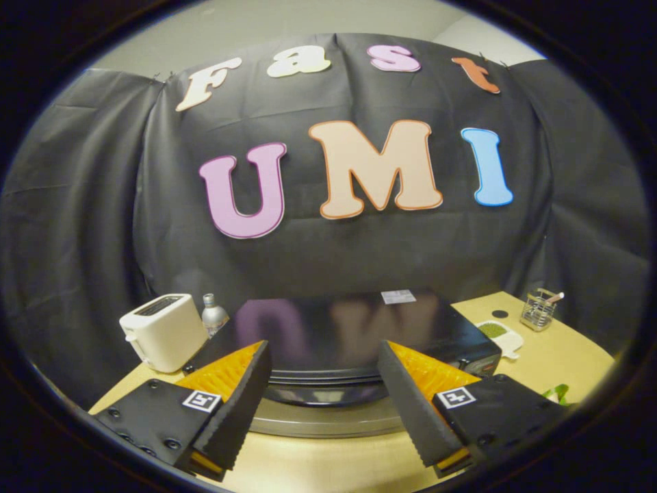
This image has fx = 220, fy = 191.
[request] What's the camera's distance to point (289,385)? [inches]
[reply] 6.3
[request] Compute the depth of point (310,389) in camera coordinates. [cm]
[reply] 15.6
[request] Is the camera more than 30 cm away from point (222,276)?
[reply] Yes
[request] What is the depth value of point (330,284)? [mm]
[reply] 648
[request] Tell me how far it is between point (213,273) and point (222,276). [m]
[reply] 0.036
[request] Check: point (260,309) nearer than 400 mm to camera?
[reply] Yes
